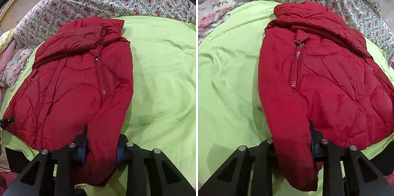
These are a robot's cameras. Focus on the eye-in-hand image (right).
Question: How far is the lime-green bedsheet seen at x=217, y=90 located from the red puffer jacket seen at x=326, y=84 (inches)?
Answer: 8.3 in

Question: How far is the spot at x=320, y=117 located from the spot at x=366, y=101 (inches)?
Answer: 6.7 in

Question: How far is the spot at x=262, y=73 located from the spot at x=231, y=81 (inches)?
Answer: 3.6 in

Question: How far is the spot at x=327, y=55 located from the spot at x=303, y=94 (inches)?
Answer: 5.8 in

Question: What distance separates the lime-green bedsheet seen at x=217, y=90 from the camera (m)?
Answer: 0.134 m

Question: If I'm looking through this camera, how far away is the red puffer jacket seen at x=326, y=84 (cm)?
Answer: 17.0 cm

